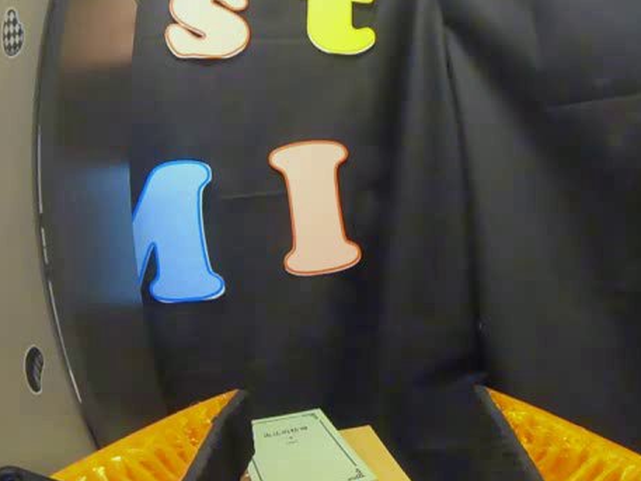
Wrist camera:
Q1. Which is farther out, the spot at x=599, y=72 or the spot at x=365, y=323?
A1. the spot at x=365, y=323

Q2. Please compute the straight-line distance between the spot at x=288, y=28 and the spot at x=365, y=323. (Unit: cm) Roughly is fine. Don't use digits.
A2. seventy-five centimetres

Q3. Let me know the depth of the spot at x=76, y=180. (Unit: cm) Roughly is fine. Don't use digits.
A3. forty-two centimetres

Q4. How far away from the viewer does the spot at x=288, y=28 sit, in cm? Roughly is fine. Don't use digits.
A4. eighty-eight centimetres

